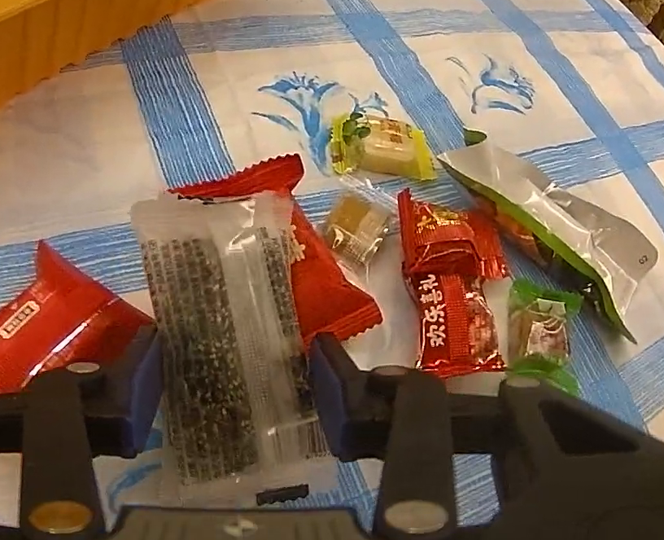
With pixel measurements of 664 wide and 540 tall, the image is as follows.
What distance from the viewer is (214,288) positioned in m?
0.15

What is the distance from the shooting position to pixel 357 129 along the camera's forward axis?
9.81 inches

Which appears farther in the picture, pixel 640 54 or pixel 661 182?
pixel 640 54

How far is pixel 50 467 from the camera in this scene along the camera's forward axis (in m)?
0.07

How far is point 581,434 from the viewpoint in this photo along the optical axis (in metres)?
0.09

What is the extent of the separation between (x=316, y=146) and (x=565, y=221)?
10.9 cm

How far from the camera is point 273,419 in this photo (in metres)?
0.15

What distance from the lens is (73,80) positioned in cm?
23.3

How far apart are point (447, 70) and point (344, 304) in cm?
17.1

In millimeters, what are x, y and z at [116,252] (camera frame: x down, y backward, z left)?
(-5, -199, 73)

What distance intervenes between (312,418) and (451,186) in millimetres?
143

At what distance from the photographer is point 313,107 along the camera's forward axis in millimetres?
262

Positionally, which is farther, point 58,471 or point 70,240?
point 70,240

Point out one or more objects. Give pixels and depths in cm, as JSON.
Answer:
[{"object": "green-wrapped candy", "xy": [540, 324], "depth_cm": 21.7}, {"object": "silver-green pouch", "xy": [556, 226], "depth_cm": 23.3}, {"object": "orange tray", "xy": [11, 63], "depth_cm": 19.5}, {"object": "yellow-green candy", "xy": [382, 145], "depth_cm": 24.5}]

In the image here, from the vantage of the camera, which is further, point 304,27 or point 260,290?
point 304,27

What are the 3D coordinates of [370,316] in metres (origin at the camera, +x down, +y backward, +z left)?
(0.015, -0.196, -0.013)

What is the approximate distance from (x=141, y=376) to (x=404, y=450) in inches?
2.08

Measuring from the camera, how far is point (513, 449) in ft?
0.28
